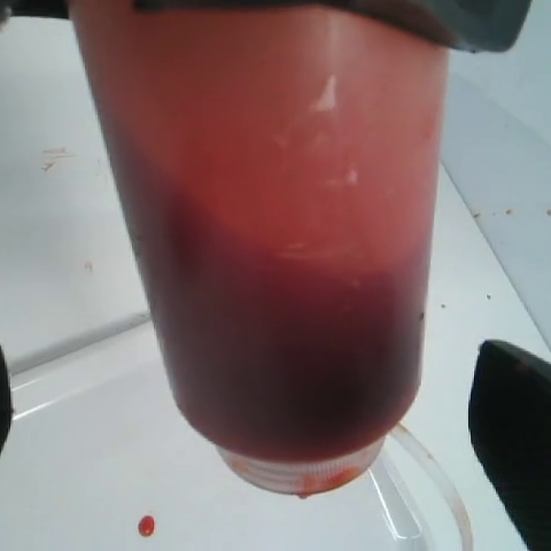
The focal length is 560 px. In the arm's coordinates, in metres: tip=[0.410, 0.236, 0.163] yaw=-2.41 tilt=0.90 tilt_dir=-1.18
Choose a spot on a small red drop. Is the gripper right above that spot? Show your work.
Small red drop: at (146, 527)
Spot straight below the gripper: (238, 411)
Error right in the image ≈ 0.038 m (measured parallel to the ground, though from here the point appears left of the landing spot)
Error up in the image ≈ -0.017 m
Image right, in the arm's axes = (cos(yaw), sin(yaw)) = (cos(-2.41), sin(-2.41)) = (-0.744, -0.668)
Image up, in the arm's axes = (-sin(yaw), cos(yaw)) = (0.668, -0.744)
Move = error right * image right + error up * image up = 0.038 * (-0.744, -0.668) + (-0.017) * (0.668, -0.744) = (-0.040, -0.013) m
Target = tip + move = (0.410, 0.236) + (-0.040, -0.013) = (0.370, 0.223) m
Length of the move = sqrt((-0.040)^2 + (-0.013)^2) = 0.042 m
Lined up (within 0.02 m)? 0.042 >= 0.02, so no
